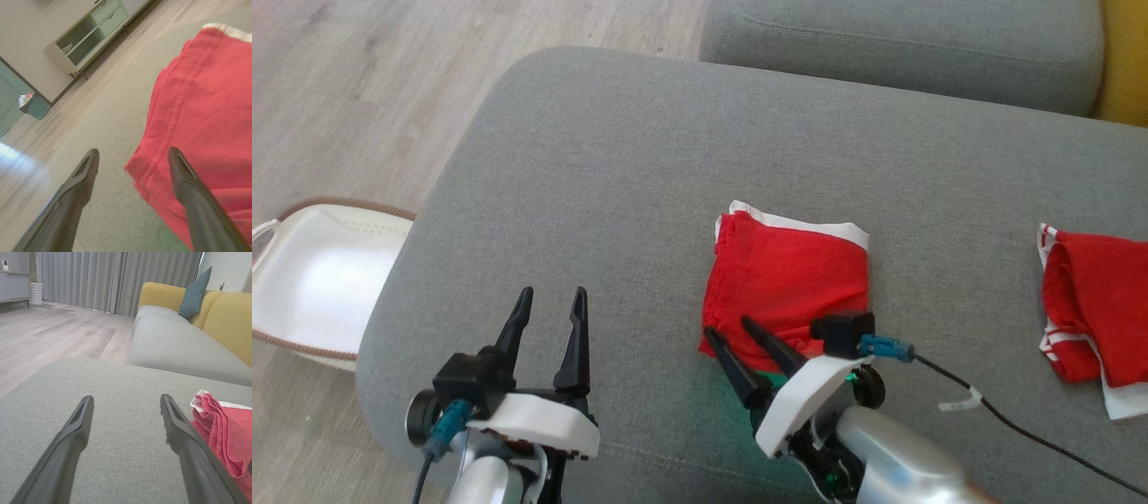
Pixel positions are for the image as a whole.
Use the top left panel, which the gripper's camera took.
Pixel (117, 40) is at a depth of 2.47 m.
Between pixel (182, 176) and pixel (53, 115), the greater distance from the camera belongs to pixel (53, 115).
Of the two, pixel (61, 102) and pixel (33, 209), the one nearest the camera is pixel (33, 209).
